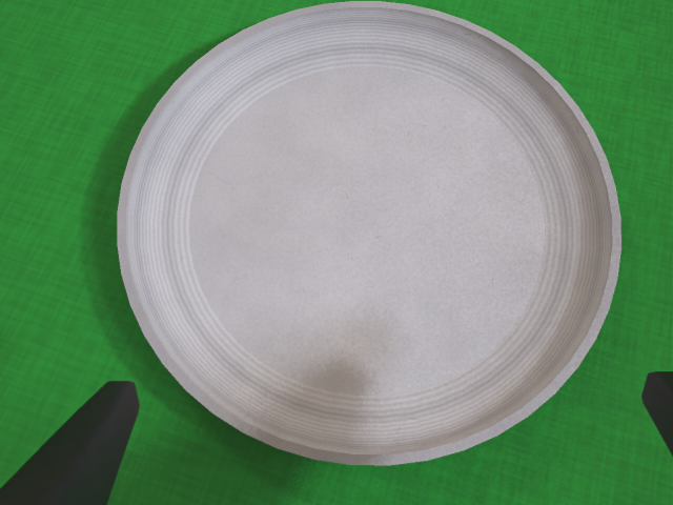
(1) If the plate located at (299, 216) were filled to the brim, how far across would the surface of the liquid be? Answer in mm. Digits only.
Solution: 159
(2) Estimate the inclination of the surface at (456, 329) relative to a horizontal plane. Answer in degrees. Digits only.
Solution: 0
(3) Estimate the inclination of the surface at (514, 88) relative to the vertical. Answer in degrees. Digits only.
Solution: 61
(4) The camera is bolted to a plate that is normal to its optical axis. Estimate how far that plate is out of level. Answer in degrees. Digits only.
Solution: 20
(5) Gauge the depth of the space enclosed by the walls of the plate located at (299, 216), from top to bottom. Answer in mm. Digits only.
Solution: 12
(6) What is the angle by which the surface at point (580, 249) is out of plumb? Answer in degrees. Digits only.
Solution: 63
